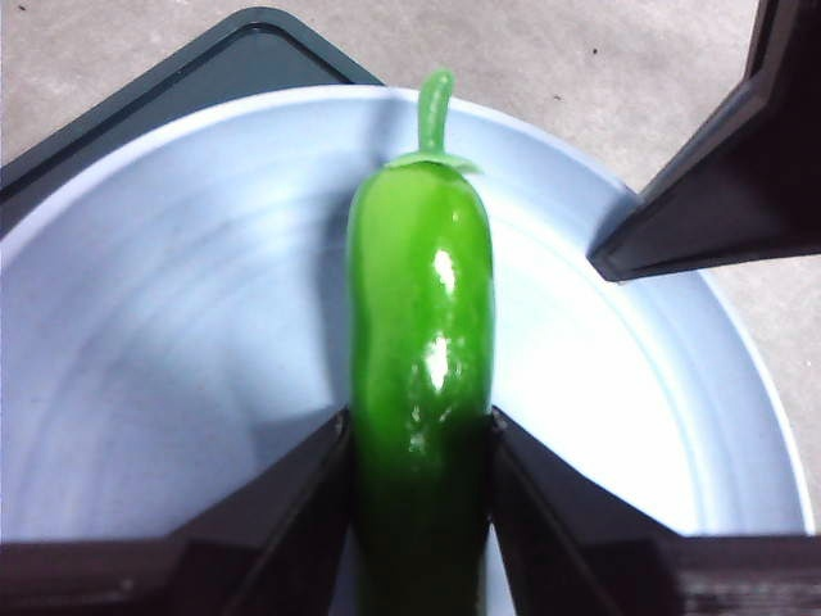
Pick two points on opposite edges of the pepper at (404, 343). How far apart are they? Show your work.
True size ≈ 2.9 cm
Edges: (351, 345), (492, 341)
Size in the image = sqrt((492 - 351)^2 + (345 - 341)^2) = 141 px
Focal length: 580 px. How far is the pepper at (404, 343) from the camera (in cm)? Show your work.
Depth = focal length * true size / size in the image = 580 * 2.9 / 141 = 11.9 cm
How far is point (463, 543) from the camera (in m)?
0.115
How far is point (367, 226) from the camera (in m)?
0.123
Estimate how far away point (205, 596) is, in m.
0.061
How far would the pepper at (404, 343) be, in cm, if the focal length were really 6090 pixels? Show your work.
Depth = focal length * true size / size in the image = 6090 * 2.9 / 141 = 125.3 cm
